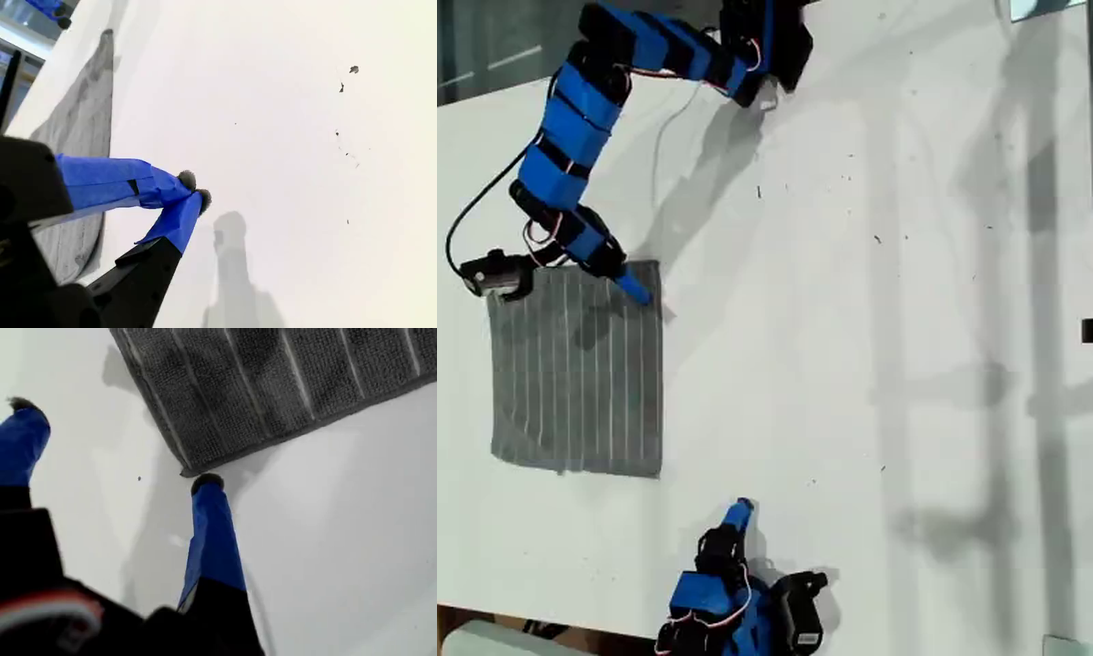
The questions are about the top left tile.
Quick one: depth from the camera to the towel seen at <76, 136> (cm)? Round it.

About 38 cm.

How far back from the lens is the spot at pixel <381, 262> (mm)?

About 107 mm.

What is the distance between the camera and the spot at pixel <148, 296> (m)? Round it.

About 0.08 m.

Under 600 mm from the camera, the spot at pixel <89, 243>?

Yes.

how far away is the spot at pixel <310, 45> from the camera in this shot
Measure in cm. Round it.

About 16 cm.

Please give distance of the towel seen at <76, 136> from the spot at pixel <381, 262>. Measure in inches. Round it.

About 14 in.

